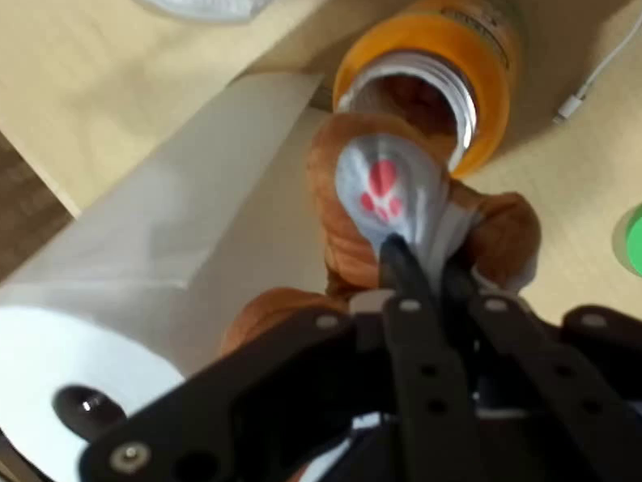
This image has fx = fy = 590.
1. Estimate the distance between the camera and point (2, 462). Give it in cm.
177.0
2. Estimate the distance between the camera and point (25, 377). Give it in cm.
28.3
3. Estimate the distance between the camera and point (23, 294). Give it in cm.
26.1
4. Estimate the distance between the camera and point (228, 442). Give it in cm.
9.1
5. Estimate the distance between the camera and point (521, 341). Give it in cm.
11.3
6. Estimate the distance between the camera and point (261, 50). Give it in cm.
46.7
